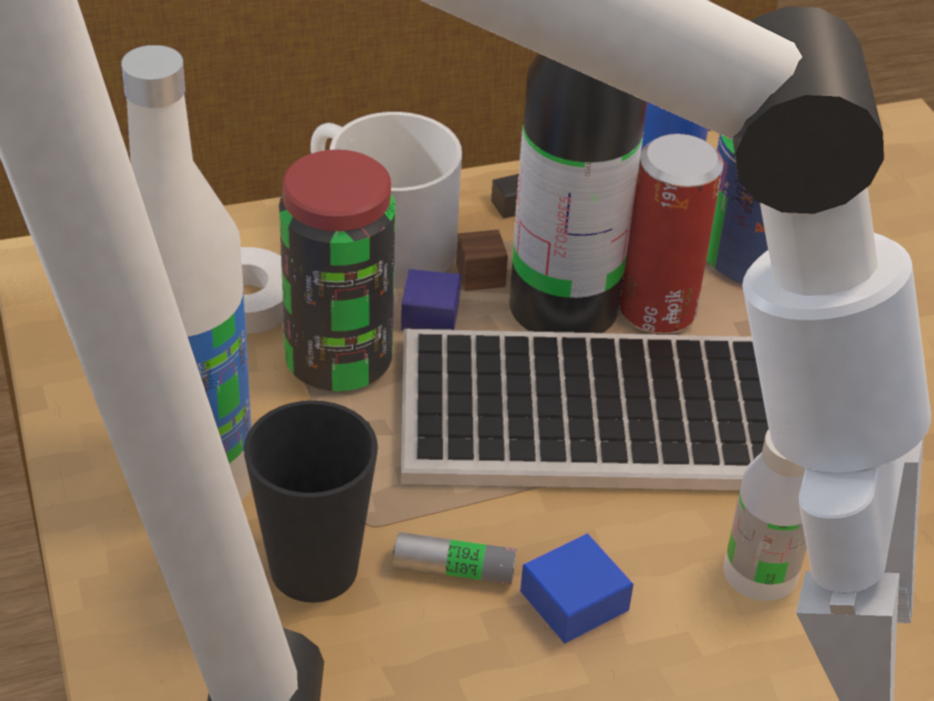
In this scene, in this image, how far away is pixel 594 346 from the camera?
1.136 metres

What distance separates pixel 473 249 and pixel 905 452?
527mm

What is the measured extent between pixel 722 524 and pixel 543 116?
272mm

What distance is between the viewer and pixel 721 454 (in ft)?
3.521

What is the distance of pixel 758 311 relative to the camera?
680 mm

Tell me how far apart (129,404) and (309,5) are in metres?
0.881

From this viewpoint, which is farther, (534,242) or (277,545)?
(534,242)

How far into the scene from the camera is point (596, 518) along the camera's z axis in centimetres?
105.0

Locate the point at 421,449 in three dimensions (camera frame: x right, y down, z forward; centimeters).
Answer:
(-2.8, 6.1, 106.1)

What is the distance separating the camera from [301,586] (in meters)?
0.981

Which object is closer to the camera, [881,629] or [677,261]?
[881,629]

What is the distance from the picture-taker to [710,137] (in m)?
1.344

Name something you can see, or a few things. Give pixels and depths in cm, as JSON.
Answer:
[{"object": "cup", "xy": [312, 523], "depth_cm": 93.4}, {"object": "bottle", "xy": [767, 528], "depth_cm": 96.8}]

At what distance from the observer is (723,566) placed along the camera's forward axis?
1.025 meters

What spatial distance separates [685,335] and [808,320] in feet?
1.605

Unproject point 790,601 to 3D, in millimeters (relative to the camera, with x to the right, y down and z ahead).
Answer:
(189, 147, 1009)

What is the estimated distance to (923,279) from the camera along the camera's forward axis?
1.229m

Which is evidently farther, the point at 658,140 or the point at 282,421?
the point at 658,140
